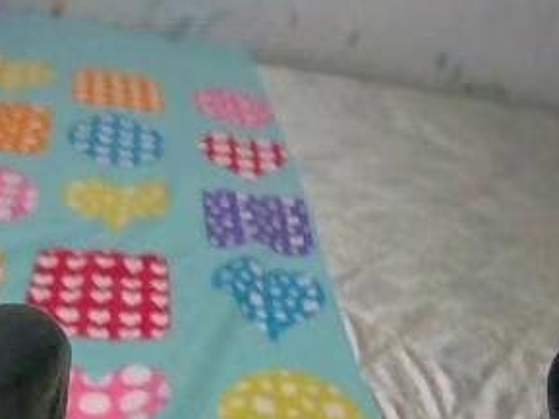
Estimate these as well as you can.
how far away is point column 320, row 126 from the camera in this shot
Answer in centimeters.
128.1 cm
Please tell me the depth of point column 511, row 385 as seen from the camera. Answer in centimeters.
78.3 cm
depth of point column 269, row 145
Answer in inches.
45.4 in
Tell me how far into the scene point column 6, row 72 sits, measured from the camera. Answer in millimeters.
1139 mm
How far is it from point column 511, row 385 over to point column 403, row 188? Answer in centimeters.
42.1 cm
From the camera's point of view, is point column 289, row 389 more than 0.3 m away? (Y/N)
Y
